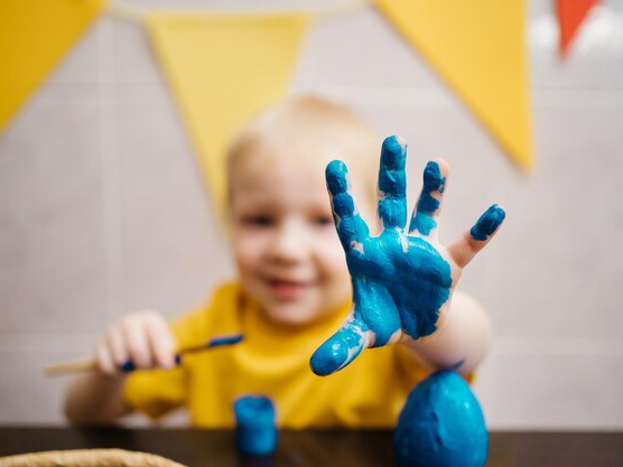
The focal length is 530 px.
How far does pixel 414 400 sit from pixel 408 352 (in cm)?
11

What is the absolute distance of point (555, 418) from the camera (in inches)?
40.8

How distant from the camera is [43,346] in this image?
101cm

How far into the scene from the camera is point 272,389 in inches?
28.2

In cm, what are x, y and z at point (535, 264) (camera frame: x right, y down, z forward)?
(41, 6, 99)

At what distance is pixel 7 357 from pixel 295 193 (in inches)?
28.7

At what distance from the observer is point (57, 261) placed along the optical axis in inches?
39.1

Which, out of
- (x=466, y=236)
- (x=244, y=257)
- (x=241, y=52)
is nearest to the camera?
(x=466, y=236)

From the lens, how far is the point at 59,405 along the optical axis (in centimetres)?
103

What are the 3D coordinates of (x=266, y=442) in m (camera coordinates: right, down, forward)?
(-0.04, 0.21, 0.52)

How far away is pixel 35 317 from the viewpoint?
3.30 feet

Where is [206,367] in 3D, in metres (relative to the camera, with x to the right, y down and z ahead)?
(-0.15, 0.19, 0.76)

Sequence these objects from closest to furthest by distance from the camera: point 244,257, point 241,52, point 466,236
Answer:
point 466,236 < point 244,257 < point 241,52

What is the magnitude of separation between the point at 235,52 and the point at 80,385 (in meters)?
0.60

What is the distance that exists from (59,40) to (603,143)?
1.00 metres

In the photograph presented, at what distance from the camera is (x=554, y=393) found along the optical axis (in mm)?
1032

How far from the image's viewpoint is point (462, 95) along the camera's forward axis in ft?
3.11

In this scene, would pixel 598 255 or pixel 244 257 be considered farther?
pixel 598 255

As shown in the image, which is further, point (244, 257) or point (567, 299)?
point (567, 299)

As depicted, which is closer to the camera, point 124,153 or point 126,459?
point 126,459

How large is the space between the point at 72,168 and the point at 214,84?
309 mm

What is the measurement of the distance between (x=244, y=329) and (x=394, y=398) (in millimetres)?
236

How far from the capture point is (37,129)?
969mm
